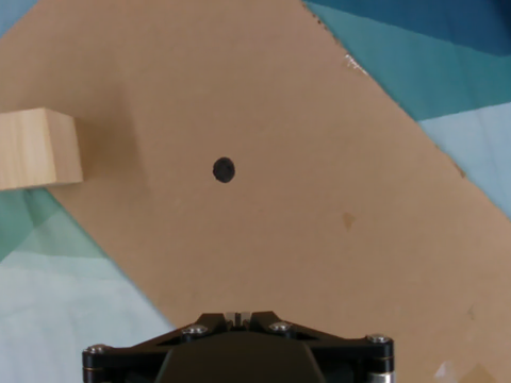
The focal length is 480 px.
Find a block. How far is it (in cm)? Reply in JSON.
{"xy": [28, 145], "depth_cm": 37.9}
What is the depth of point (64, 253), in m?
0.44
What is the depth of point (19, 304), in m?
0.45
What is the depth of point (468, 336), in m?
0.43
